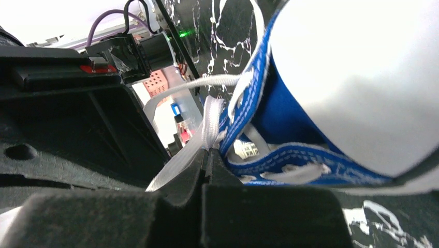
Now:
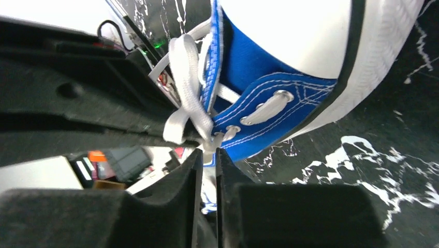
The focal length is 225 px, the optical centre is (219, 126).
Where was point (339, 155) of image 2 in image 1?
[357, 215]
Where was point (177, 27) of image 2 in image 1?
[208, 27]
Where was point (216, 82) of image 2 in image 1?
[246, 124]
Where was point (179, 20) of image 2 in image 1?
[212, 20]
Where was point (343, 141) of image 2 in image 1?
[365, 204]
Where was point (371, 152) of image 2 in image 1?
[396, 228]
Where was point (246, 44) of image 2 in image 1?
[291, 104]
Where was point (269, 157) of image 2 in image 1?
hidden
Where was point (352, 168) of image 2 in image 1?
[367, 232]
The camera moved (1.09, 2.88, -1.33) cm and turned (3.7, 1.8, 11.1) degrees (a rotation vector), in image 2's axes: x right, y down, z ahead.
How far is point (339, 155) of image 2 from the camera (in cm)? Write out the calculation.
Same point in image 1: (357, 215)
Lens distortion: small
Without the rotation = (357, 215) rotated by (-3.7, -1.8, -11.1) degrees = (367, 202)
Parallax in y = 202 - 155 = 47 px
Pixels from centre = 202 - 126 = 76 px
Depth = (focal length · move down - pixels from centre · move ahead) / parallax = (225 · 2.88 - 76 · (-1.33)) / 47 = (648 - (-101.08)) / 47 = 749.08 / 47 = 15.9 cm
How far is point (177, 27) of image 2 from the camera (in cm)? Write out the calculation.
Same point in image 1: (208, 27)
Lens distortion: small
Without the rotation = (208, 27) rotated by (-3.7, -1.8, -11.1) degrees = (184, 48)
Parallax in y = 48 - 27 = 21 px
Pixels from centre = 48 - 126 = -78 px
Depth = (focal length · move down - pixels from centre · move ahead) / parallax = (225 · 2.88 - (-78) · (-1.33)) / 21 = (648 - 103.74) / 21 = 544.26 / 21 = 25.9 cm
